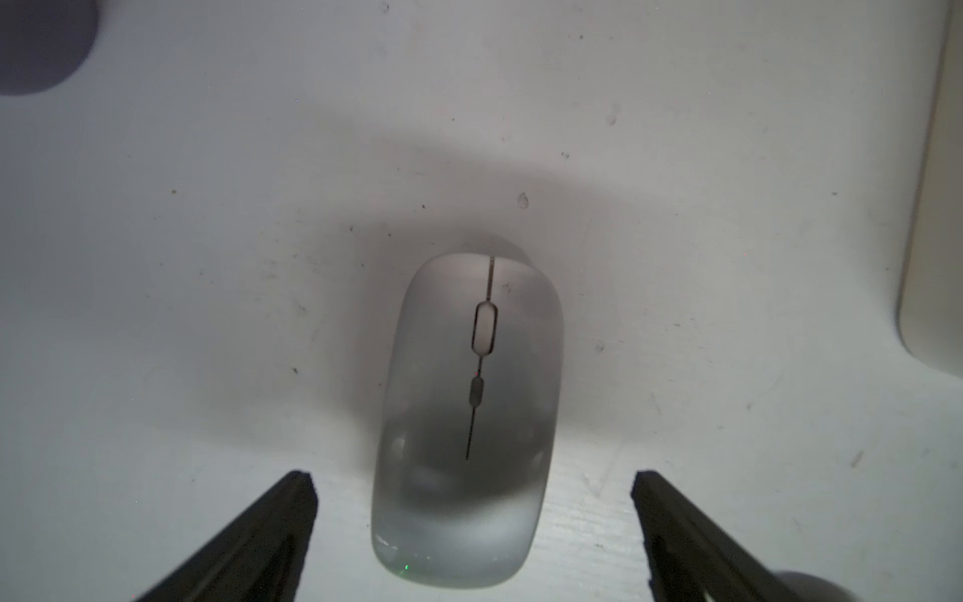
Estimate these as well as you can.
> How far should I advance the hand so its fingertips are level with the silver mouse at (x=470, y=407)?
1.4 centimeters
